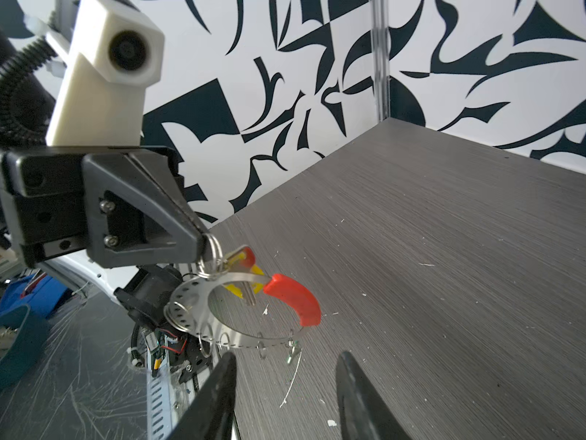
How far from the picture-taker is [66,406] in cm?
42.9

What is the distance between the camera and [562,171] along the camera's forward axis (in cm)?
48.0

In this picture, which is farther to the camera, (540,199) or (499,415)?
(540,199)

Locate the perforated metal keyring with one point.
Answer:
[189,300]

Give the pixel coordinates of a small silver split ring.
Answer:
(215,248)

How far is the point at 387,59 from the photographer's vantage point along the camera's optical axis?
74.6cm

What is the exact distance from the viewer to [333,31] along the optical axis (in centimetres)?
66.7

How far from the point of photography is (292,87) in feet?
2.252

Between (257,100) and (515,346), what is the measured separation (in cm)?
67.8

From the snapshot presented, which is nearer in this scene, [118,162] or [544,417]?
[118,162]

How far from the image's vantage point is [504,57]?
0.511 m

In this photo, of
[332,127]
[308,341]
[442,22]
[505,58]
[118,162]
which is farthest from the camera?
[332,127]

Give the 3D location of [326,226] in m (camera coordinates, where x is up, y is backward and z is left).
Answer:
(-0.015, -0.557, -0.073)

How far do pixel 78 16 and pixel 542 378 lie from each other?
50.1cm

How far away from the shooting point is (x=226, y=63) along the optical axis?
0.587 meters

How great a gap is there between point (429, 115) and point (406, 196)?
0.321 metres

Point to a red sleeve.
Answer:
[295, 299]

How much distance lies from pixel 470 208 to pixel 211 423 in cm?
55.3

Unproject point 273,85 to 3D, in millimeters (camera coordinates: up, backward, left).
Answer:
(335, -661, 54)

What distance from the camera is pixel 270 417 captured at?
0.337 m
